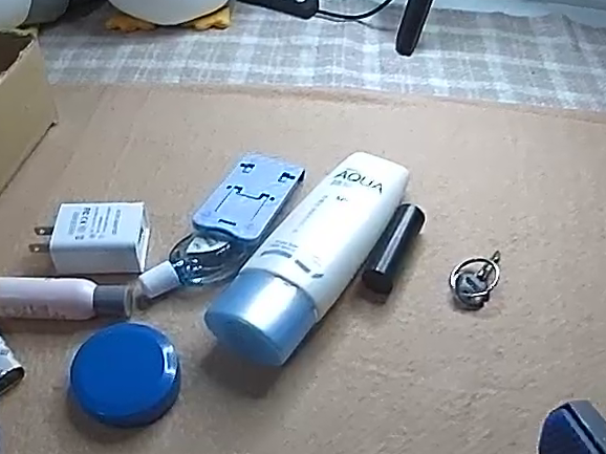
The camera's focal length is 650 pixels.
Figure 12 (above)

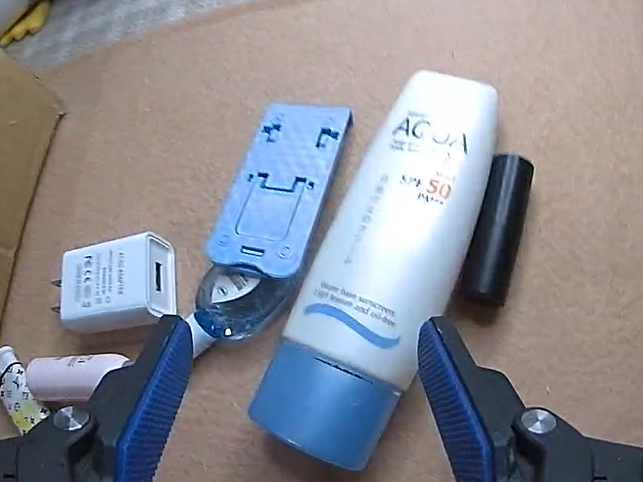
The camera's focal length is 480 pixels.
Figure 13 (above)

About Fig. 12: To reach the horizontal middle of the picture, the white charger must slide right.
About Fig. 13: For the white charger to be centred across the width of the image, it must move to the right.
